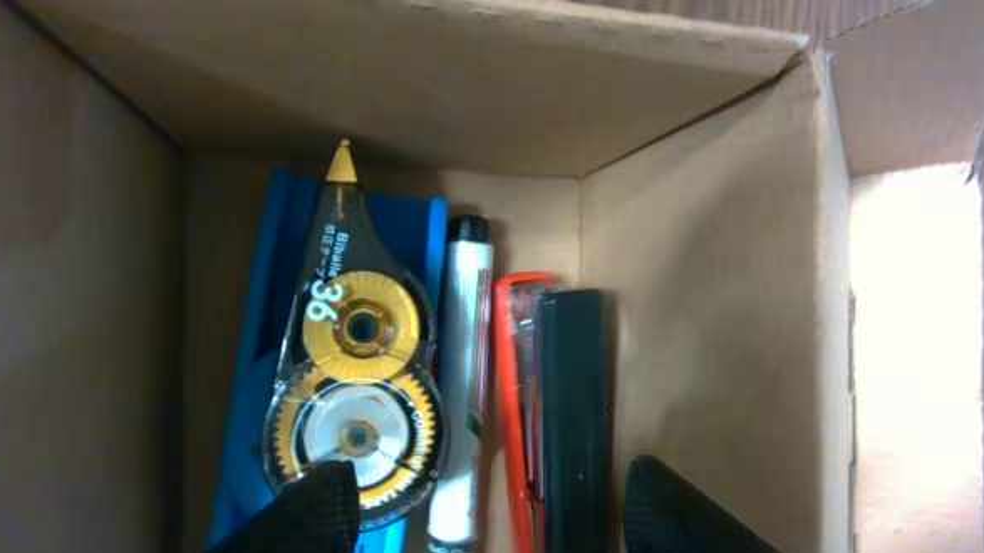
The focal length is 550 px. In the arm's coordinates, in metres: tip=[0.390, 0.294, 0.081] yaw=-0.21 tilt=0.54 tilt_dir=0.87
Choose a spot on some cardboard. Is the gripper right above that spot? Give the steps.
Cardboard: pixel (631, 131)
Where the gripper would land: (433, 436)
Gap right in the picture ≈ 0.048 m
Gap up in the picture ≈ 0.081 m
Picture right, in the arm's axes = (cos(yaw), sin(yaw)) = (cos(-0.21), sin(-0.21)) = (0.978, -0.208)
Picture up, in the arm's axes = (-sin(yaw), cos(yaw)) = (0.208, 0.978)
Move = gap right × picture right + gap up × picture up = 0.048 × (0.978, -0.208) + 0.081 × (0.208, 0.978) = (0.064, 0.069) m
New position = tip + move = (0.390, 0.294) + (0.064, 0.069) = (0.454, 0.363) m
Distance to move = √(0.064² + 0.069²) = 0.094 m
Lined up (within 0.02 m)? 0.094 ≥ 0.02, so no
